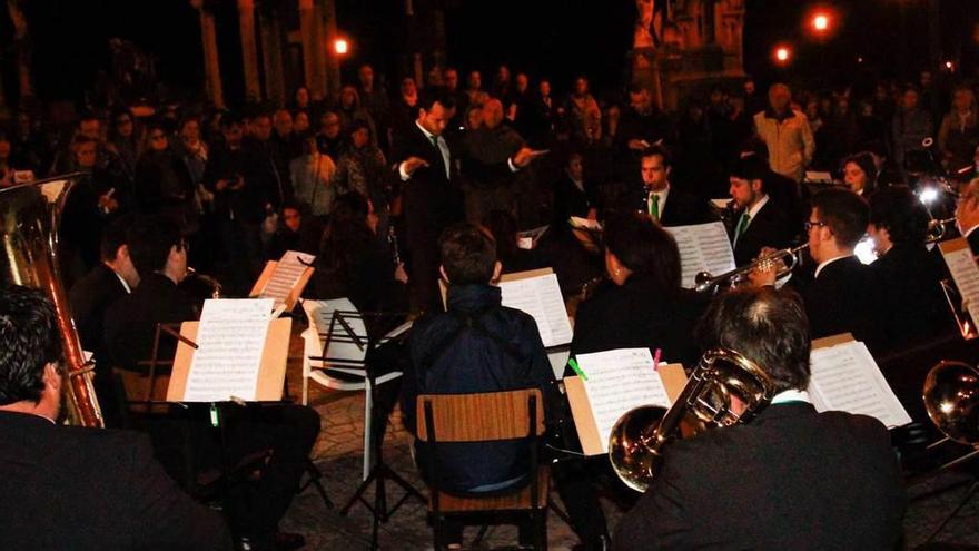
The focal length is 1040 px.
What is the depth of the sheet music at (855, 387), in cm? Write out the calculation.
Opposite edges: (831, 336), (889, 429)
Actual size ≈ 36.8 cm
Apparent size = √((889 - 831)² + (429 - 336)²) = 110 px
Distance = focal length × actual size / apparent size = 1040 × 36.8 / 110 = 347.9 cm
